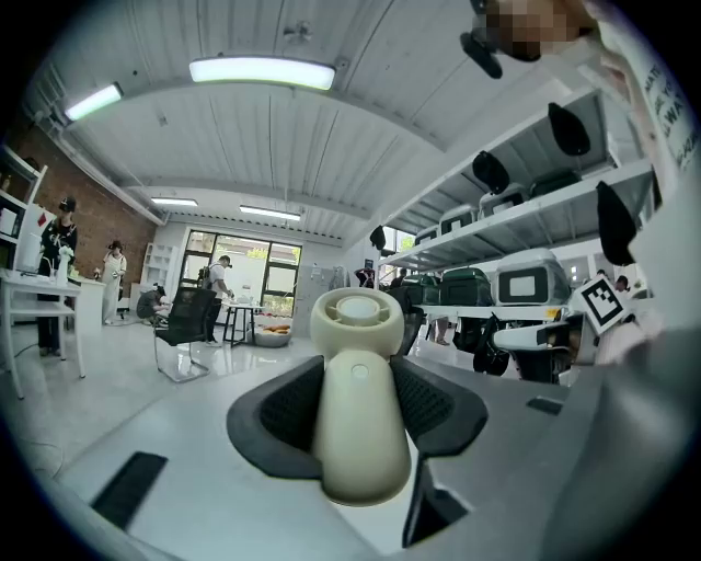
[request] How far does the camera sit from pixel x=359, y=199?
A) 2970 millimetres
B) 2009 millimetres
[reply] A
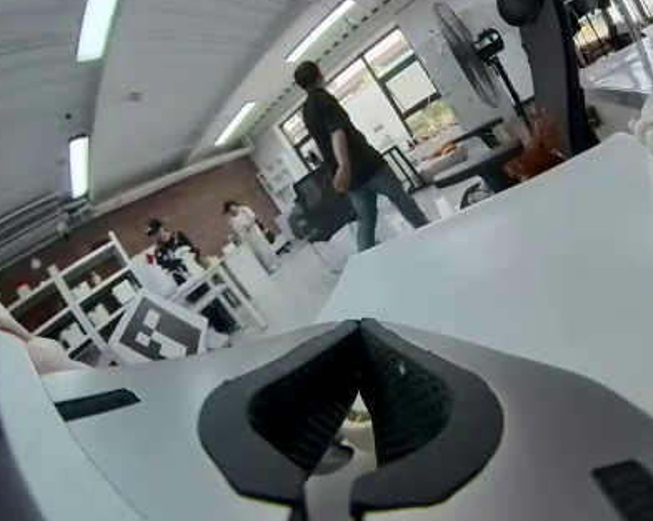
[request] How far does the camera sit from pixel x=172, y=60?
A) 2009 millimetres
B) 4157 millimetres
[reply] A
